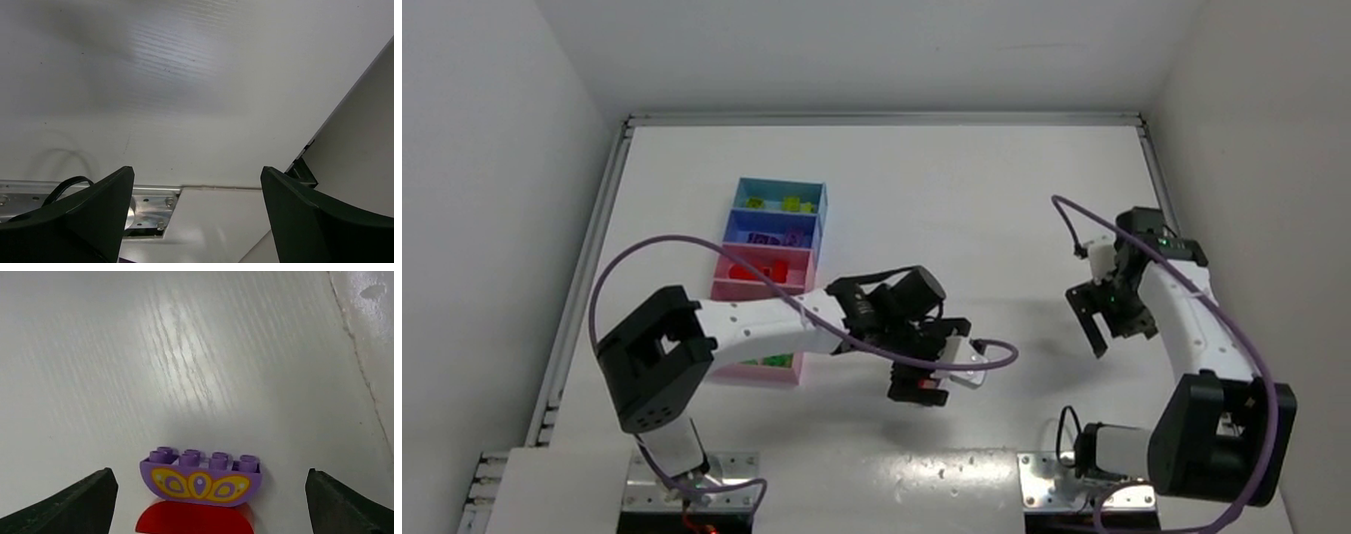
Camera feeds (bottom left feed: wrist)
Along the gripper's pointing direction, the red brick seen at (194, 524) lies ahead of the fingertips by 1.2 centimetres.
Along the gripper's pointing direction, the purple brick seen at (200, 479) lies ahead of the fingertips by 2.6 centimetres.
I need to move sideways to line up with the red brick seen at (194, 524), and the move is 1.1 centimetres to the left.
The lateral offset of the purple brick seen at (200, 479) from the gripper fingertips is 0.7 centimetres to the left.
